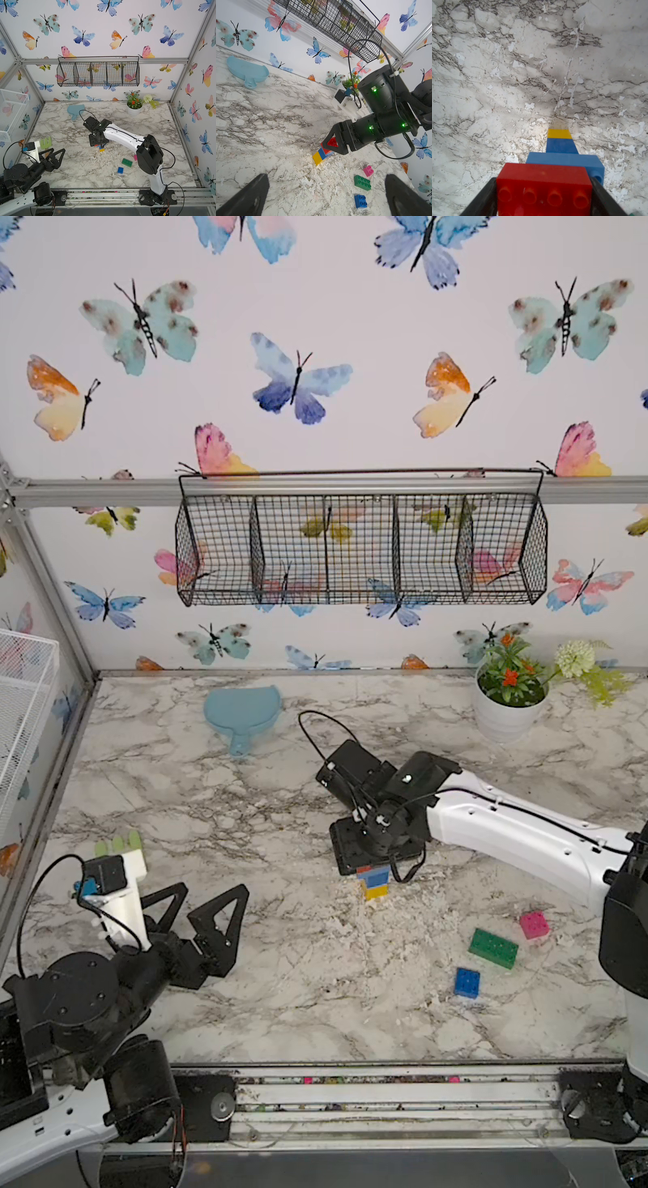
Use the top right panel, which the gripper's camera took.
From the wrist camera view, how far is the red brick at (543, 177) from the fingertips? Estimated at 0.8 in.
